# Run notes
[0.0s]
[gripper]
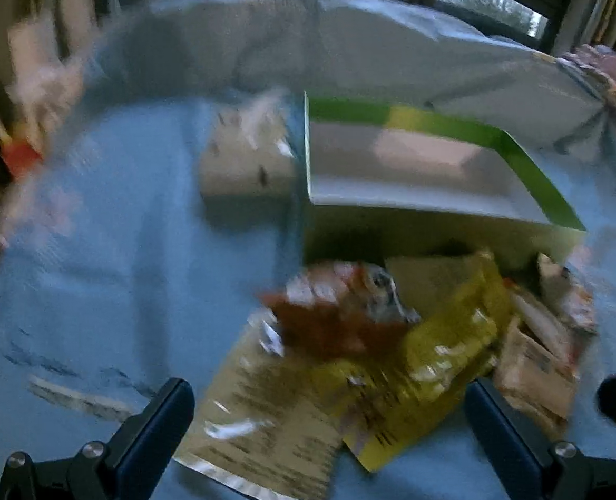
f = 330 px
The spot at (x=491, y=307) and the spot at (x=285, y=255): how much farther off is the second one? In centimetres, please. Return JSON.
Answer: {"value_cm": 6.4}
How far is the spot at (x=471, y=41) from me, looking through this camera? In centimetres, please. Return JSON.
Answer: {"value_cm": 47.3}
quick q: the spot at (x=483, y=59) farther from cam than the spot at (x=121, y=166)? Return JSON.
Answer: {"value": true}
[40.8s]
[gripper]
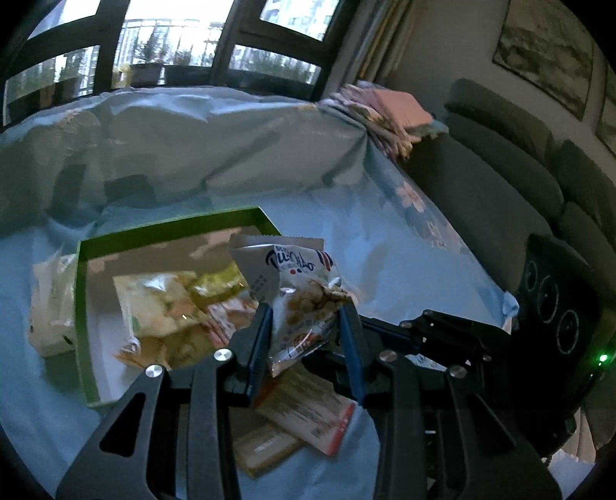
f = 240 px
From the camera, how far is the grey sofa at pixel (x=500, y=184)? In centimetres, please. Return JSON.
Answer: {"value_cm": 62.5}
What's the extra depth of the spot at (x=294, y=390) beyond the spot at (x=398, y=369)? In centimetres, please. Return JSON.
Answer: {"value_cm": 14.1}
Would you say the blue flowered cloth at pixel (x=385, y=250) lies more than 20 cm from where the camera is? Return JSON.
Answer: {"value": true}
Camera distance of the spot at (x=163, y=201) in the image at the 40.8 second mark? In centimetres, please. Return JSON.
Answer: {"value_cm": 38.2}
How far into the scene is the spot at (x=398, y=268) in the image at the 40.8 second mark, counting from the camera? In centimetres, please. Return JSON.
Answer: {"value_cm": 45.3}
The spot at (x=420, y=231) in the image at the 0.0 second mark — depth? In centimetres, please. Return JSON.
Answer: {"value_cm": 21.8}
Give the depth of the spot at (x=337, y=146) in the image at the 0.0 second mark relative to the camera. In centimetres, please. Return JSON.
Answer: {"value_cm": 37.3}
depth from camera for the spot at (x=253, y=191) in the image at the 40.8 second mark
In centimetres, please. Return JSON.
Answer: {"value_cm": 49.2}
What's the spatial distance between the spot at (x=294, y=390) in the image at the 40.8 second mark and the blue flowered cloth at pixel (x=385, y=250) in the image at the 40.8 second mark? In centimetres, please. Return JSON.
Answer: {"value_cm": 35.4}
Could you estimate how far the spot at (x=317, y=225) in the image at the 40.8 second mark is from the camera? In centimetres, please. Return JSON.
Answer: {"value_cm": 46.6}
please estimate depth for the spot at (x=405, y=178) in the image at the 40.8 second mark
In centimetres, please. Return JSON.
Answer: {"value_cm": 68.4}
